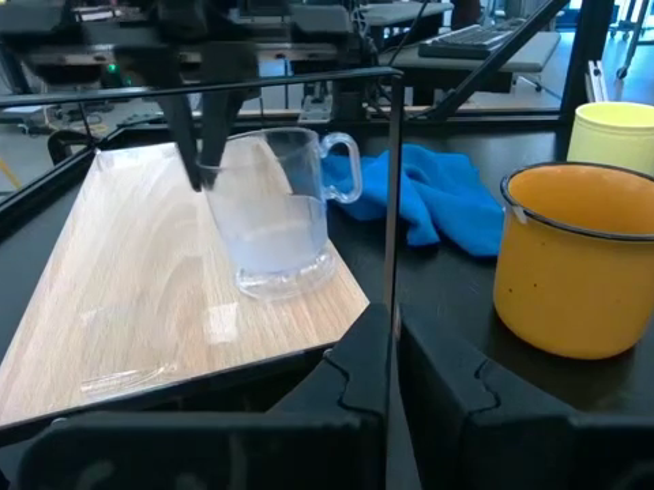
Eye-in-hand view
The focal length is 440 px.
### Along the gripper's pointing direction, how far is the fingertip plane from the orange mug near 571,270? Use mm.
That'd be 138 mm.

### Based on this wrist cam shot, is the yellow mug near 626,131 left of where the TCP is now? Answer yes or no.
No.

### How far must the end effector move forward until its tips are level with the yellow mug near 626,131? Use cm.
Around 32.9 cm forward.

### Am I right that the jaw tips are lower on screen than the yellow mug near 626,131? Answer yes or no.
Yes.

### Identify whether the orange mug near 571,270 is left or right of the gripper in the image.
Should be right.

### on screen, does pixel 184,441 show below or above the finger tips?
In the image, pixel 184,441 is below the finger tips.

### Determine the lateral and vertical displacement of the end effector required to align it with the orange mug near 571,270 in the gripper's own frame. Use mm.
Move the gripper 116 mm right and 42 mm down.

